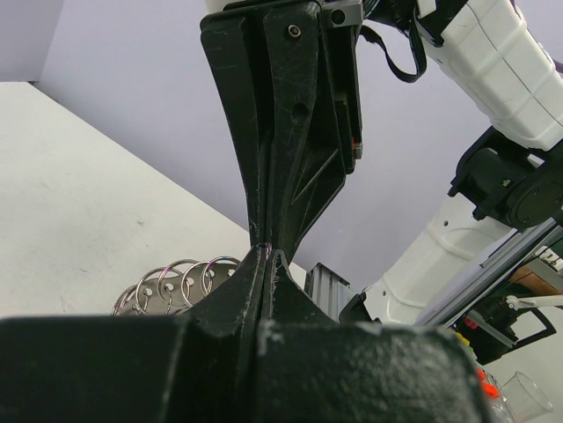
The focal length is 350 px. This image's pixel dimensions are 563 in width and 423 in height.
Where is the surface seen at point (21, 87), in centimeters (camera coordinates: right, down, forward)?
(-50.2, -24.8, 66.5)

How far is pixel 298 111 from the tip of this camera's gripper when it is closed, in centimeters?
6.8

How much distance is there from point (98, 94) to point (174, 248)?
0.415 metres

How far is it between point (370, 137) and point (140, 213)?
45.6 centimetres

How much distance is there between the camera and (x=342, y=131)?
0.193 meters

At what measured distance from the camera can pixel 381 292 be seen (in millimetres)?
459

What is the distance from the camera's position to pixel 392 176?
2.338 ft

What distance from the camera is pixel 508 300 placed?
1304 millimetres

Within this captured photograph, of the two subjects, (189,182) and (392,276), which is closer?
(392,276)

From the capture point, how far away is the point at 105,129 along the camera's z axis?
0.760 metres

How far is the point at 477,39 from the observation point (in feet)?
0.817

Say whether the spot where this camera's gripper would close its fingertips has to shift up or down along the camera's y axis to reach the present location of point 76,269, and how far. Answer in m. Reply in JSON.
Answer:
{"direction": "down", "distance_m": 0.050}

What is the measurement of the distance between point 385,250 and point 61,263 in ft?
2.035

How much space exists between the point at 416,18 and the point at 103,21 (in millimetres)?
681

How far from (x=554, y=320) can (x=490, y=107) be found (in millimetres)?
1716

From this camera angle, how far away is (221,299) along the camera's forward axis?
89 millimetres

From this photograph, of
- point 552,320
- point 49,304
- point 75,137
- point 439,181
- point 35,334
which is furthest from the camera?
point 552,320

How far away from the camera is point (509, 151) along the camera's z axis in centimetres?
36.6

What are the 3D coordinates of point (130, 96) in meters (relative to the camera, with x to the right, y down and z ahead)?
(-0.315, -0.251, 0.726)

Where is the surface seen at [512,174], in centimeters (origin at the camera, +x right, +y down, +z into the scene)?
(23.8, -4.1, 35.0)

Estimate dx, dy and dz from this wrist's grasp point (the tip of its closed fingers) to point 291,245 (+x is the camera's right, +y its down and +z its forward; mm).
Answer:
(11, -2, 29)

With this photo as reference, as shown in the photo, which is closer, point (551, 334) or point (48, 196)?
point (48, 196)

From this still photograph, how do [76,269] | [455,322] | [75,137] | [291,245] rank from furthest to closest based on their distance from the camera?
[455,322] → [75,137] → [76,269] → [291,245]

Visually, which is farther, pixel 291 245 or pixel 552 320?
pixel 552 320

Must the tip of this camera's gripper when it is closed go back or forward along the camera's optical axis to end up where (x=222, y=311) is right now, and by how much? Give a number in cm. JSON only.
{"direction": "back", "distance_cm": 6.9}

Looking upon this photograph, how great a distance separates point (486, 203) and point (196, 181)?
1.908 feet

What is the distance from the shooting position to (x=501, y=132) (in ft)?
1.145
